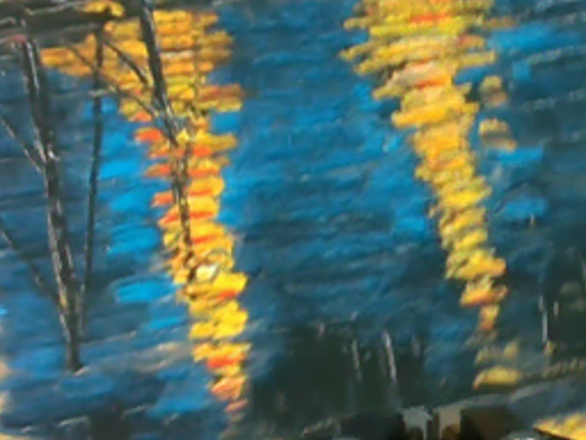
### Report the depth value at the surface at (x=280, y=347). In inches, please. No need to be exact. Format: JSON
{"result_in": 18}

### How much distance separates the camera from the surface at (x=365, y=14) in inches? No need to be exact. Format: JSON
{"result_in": 17}

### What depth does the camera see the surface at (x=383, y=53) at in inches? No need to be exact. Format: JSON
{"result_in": 17}

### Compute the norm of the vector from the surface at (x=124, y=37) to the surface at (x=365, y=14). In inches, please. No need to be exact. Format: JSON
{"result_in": 4}

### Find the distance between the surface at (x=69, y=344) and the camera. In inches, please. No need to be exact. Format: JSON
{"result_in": 18}

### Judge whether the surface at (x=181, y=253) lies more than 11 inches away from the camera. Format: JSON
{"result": true}

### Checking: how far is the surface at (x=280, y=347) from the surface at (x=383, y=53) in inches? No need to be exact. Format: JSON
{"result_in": 5}

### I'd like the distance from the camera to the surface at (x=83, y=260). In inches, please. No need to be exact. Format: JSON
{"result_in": 18}

